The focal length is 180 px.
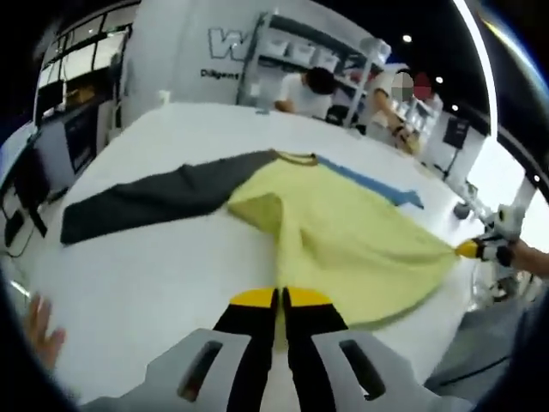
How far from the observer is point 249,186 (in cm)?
29.0

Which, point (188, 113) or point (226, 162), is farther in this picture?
point (188, 113)

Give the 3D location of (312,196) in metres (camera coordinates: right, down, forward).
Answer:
(0.061, -0.018, 0.319)

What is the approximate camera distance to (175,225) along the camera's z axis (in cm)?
20.2

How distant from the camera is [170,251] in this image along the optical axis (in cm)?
17.3

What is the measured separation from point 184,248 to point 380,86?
171.5cm

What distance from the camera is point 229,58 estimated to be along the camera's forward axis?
178.8 cm

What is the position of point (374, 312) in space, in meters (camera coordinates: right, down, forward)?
(0.100, 0.110, 0.147)

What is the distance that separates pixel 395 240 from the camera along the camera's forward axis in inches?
10.62

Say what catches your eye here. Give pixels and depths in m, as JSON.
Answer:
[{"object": "shirt", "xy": [334, 223], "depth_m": 0.269}, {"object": "dark sleeve", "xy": [146, 199], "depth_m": 0.213}, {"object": "white tabletop", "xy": [154, 275], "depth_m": 0.146}]

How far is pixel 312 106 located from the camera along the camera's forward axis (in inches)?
50.49

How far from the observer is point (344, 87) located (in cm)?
241.8

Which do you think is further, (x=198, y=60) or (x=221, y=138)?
(x=198, y=60)

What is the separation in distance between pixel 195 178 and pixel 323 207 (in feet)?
0.71

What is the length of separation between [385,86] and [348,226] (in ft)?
5.12

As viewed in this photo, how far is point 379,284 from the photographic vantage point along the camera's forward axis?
0.18 m

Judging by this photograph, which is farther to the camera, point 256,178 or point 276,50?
point 276,50

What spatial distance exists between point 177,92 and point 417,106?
438.4 cm
